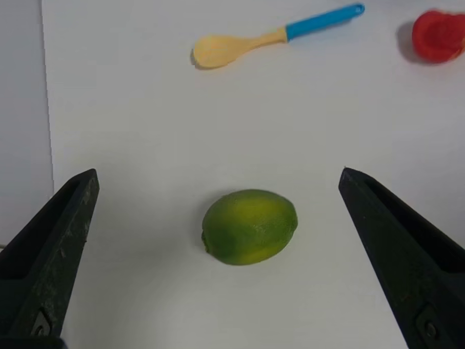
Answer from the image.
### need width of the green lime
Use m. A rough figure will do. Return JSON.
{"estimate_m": 0.08}

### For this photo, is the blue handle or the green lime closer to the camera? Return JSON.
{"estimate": "green lime"}

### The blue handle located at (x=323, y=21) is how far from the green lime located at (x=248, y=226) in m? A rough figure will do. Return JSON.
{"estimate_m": 0.23}

